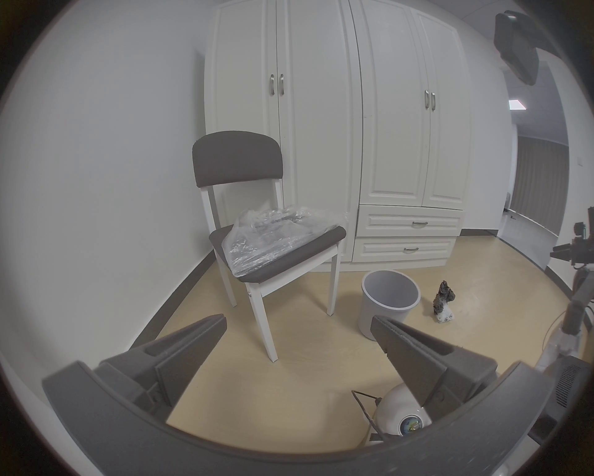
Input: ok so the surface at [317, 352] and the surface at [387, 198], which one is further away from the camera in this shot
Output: the surface at [387, 198]
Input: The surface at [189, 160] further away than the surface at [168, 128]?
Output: yes
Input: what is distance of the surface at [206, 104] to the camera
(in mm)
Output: about 610 millimetres
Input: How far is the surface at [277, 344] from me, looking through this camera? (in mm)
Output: about 588 millimetres
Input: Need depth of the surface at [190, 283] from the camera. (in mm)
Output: about 880 millimetres
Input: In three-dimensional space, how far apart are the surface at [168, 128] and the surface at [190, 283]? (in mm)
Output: about 922 millimetres
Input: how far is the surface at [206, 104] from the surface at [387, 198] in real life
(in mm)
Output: about 1084 millimetres
